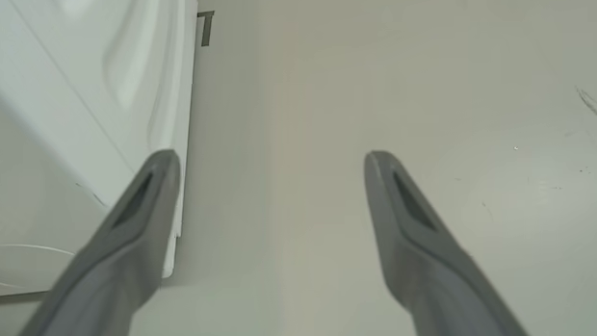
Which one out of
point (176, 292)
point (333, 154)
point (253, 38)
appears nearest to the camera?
point (176, 292)

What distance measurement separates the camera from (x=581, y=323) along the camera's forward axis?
16.10 inches

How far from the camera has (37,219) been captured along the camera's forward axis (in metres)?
0.317

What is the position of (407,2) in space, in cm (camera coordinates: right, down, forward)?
(14.6, -23.1, 66.3)

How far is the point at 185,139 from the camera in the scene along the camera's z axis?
1.745 feet

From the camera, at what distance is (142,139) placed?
1.312 ft

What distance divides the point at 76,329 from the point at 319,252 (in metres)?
0.411

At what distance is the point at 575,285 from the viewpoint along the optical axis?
42.8cm

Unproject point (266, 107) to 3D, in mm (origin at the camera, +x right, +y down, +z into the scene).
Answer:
(-45, -78, 585)

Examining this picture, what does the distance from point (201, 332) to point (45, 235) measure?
171 mm

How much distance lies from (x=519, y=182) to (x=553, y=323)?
140 mm

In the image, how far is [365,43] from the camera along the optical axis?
62.9 centimetres

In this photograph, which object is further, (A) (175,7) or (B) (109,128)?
(A) (175,7)

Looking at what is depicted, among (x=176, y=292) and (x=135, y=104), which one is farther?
(x=176, y=292)

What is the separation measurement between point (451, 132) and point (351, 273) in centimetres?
19.8

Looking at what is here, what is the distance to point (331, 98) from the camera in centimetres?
58.1

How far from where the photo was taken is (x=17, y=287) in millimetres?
410

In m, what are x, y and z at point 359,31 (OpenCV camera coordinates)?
(0.077, -0.187, 0.644)

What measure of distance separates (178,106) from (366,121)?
0.712 ft

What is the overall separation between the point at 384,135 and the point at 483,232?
0.147 meters

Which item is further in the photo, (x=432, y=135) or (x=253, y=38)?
(x=253, y=38)

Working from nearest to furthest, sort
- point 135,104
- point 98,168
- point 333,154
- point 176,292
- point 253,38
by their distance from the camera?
1. point 98,168
2. point 135,104
3. point 176,292
4. point 333,154
5. point 253,38

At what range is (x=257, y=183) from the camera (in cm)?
52.1
